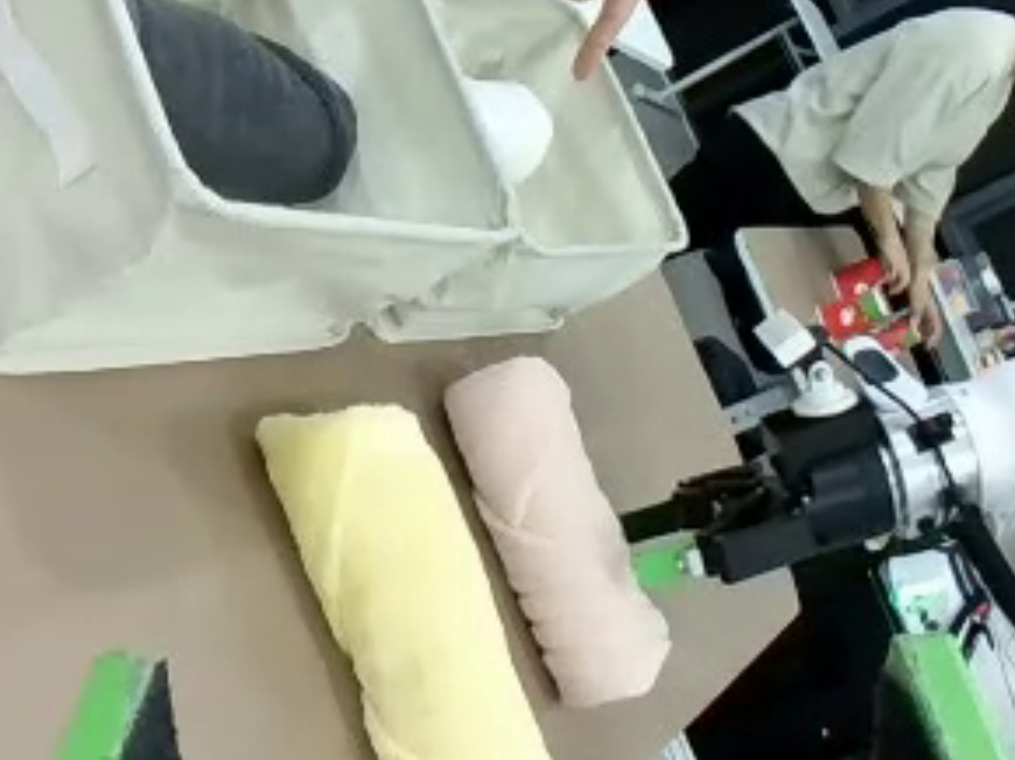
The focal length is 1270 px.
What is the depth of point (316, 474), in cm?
58.3
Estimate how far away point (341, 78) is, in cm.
70.7
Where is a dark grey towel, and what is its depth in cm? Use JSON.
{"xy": [236, 96], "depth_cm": 58.9}
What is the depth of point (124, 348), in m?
0.542
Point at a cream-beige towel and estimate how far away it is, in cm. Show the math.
Location: (558, 513)
Edges: (488, 365), (627, 698)
Size in pixels = √((627 - 488)² + (698 - 365)²) = 361 px
Real size ≈ 21.6 cm
Depth = focal length × real size / size in pixels = 1270 × 21.6 / 361 = 76.0 cm
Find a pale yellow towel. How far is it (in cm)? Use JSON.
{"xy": [411, 628], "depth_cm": 57.0}
